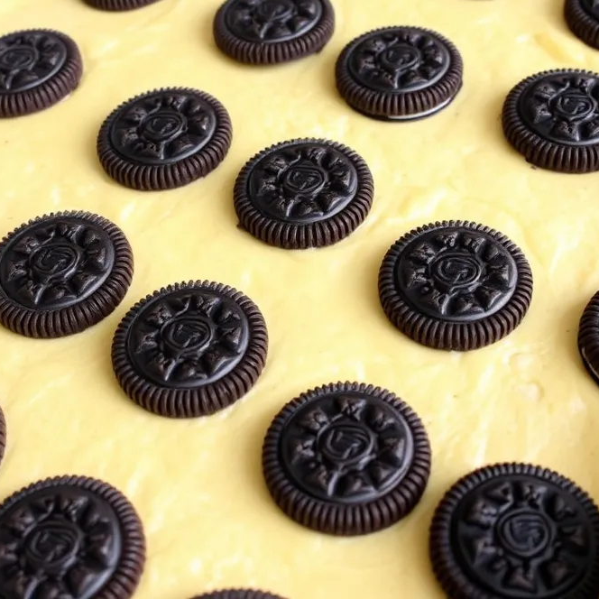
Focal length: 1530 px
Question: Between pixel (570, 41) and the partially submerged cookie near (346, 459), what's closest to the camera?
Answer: the partially submerged cookie near (346, 459)

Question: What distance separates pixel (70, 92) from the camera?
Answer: 541 mm

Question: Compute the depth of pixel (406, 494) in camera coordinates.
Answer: 408 mm

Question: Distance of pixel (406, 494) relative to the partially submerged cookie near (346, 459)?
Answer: 19 mm

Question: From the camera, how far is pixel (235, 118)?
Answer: 526 mm

